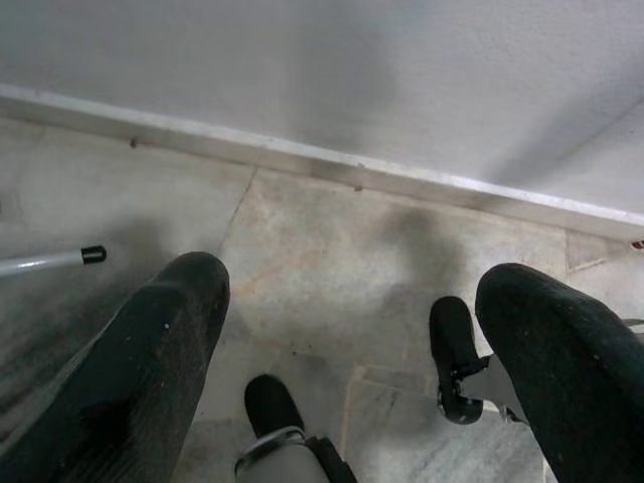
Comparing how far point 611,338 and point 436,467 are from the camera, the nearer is point 611,338.
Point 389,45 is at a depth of 382 mm.
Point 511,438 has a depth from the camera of 652 mm.
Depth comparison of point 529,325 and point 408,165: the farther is point 408,165.
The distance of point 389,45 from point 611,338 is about 374 mm.
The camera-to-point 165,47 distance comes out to 451 mm.
